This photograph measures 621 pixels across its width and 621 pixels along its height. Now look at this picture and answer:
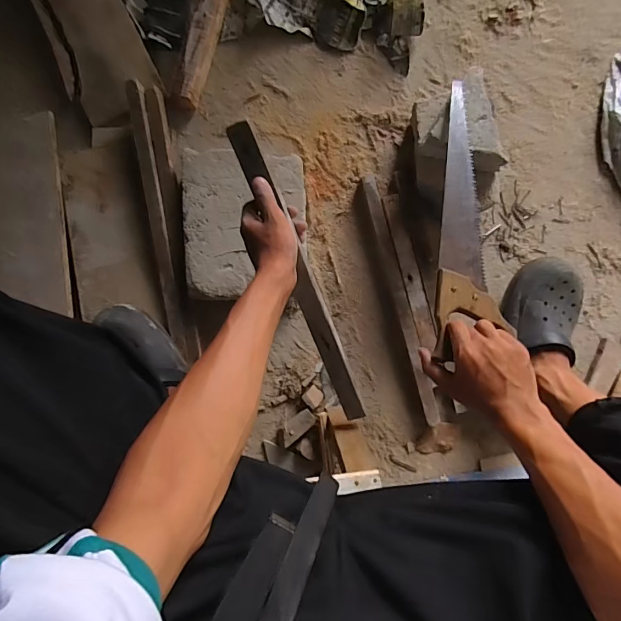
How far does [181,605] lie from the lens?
0.304 metres

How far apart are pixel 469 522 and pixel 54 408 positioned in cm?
36.4

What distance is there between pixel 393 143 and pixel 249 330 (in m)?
0.505

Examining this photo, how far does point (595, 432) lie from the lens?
468 mm

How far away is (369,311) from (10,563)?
0.583 m

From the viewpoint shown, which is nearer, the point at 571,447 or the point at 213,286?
the point at 571,447

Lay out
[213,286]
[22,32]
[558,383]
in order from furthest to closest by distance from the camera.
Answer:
[22,32]
[213,286]
[558,383]

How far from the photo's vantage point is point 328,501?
0.409m

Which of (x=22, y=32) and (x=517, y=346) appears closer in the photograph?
(x=517, y=346)

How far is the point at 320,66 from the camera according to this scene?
0.722 m

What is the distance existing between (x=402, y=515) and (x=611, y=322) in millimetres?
574

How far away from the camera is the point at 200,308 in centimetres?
70.1

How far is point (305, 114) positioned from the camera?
71.8 cm

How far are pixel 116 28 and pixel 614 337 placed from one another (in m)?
1.047

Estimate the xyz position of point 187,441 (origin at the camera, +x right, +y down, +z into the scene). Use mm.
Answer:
(-96, 102, 319)

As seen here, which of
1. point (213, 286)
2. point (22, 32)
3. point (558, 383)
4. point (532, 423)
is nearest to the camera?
point (532, 423)

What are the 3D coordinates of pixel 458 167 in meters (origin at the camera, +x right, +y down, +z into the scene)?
(0.203, -0.196, 0.535)

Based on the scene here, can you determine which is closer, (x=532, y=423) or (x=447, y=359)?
(x=532, y=423)

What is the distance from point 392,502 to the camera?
1.323ft

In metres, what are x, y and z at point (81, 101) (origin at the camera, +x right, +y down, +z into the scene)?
(-0.418, -0.381, 0.712)

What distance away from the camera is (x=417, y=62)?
2.361ft

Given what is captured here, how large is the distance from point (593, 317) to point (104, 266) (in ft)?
2.855

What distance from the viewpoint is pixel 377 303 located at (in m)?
0.708
